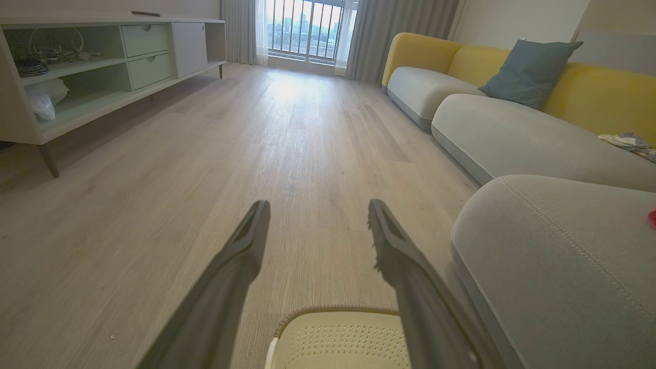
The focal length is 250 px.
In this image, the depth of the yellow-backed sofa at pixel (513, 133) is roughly 1.048 metres.
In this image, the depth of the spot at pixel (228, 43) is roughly 2.974 metres.
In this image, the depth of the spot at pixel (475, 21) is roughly 2.734 metres.
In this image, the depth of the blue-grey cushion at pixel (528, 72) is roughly 1.480 metres.
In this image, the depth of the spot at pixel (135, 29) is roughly 1.087 metres.
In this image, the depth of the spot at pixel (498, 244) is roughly 0.537 metres.
